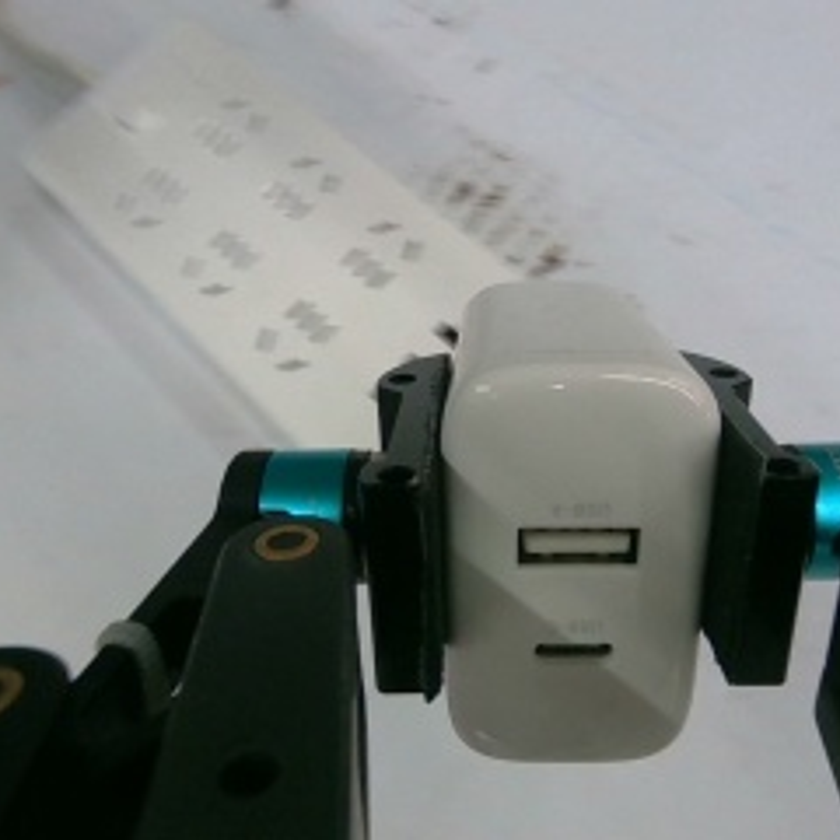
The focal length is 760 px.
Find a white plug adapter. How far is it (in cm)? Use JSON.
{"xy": [582, 411], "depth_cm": 8.3}
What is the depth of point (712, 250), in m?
0.267
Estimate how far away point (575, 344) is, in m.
0.087
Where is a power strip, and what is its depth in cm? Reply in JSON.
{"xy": [299, 264], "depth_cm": 25.5}
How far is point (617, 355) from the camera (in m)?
0.084
